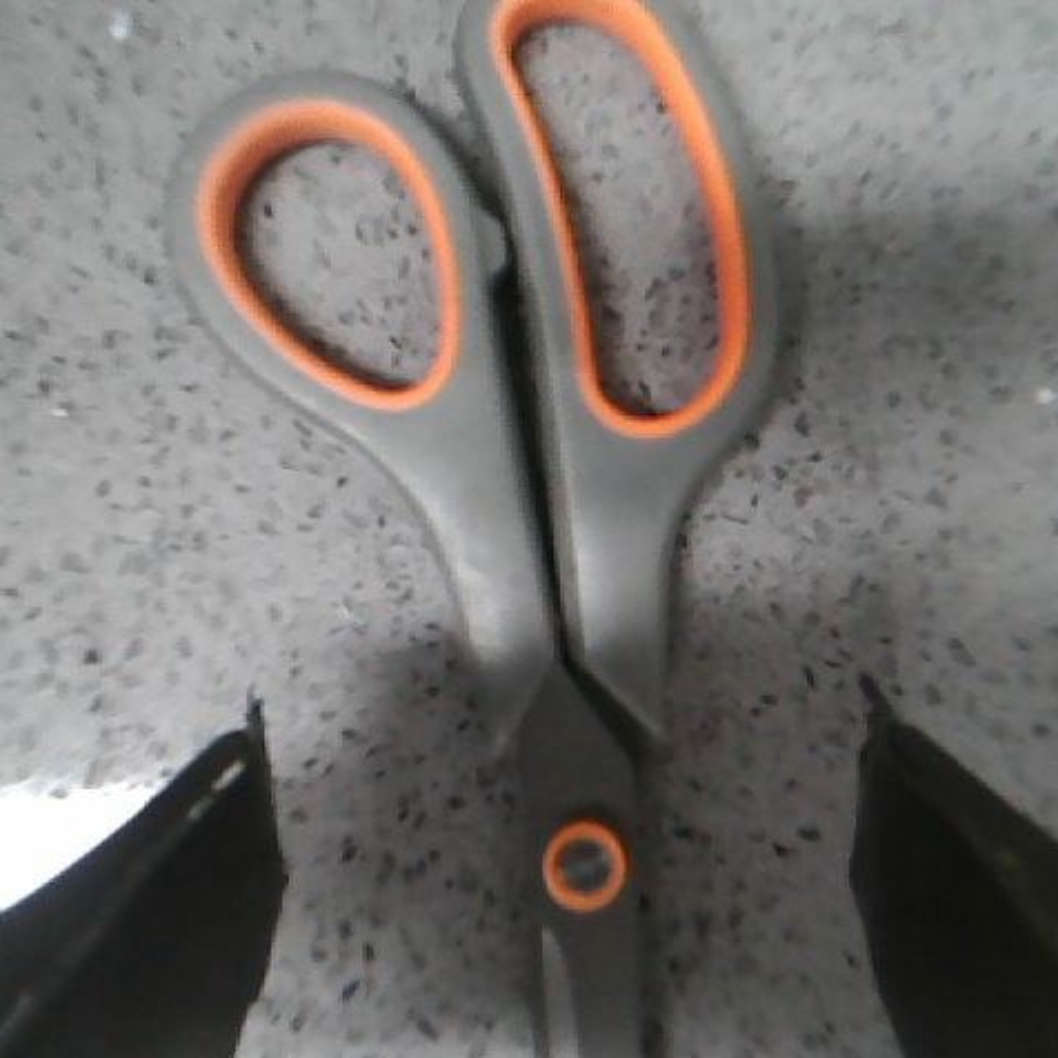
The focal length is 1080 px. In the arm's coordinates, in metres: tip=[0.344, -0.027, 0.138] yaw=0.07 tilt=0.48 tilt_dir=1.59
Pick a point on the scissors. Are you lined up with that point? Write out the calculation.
Scissors: at (563, 610)
Going straight down, the gripper lands at: (575, 774)
Gap right in the picture ~ -0.001 m
Gap up in the picture ~ 0.022 m
Picture right, in the arm's axes = (cos(yaw), sin(yaw)) = (cos(0.07), sin(0.07)) = (0.998, 0.070)
Picture up, in the arm's axes = (-sin(yaw), cos(yaw)) = (-0.070, 0.998)
Move = gap right * picture right + gap up * picture up = -0.001 * (0.998, 0.070) + 0.022 * (-0.070, 0.998) = (-0.003, 0.022) m
Goal = tip + move = (0.344, -0.027) + (-0.003, 0.022) = (0.341, -0.005) m
Distance to move = sqrt((-0.003)**2 + 0.022**2) = 0.022 m
Lined up (within 0.02 m)? 0.022 >= 0.02, so no
